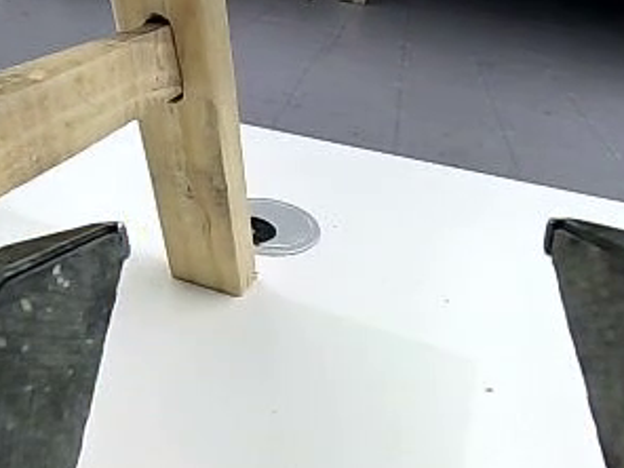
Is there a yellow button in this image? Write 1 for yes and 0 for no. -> 0
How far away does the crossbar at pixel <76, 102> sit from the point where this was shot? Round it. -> Approximately 19 centimeters.
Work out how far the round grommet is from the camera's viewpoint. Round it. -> 34 centimeters.
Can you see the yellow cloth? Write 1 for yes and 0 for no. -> 0
